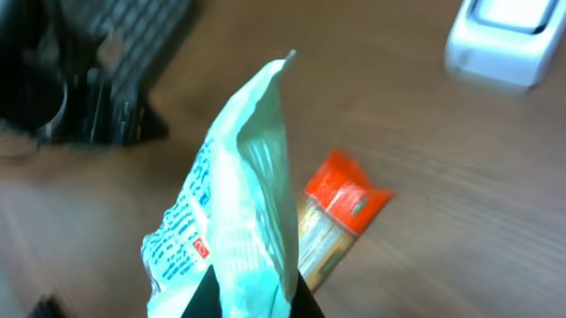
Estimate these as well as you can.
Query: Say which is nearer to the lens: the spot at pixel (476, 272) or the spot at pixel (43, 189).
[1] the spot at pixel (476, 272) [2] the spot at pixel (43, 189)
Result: [1]
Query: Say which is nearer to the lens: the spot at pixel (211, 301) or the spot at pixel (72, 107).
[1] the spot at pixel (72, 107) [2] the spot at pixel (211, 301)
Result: [2]
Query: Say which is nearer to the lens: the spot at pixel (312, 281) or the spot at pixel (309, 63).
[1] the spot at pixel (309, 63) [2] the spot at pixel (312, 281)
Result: [2]
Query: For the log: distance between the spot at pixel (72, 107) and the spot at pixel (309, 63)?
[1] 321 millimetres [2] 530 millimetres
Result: [1]
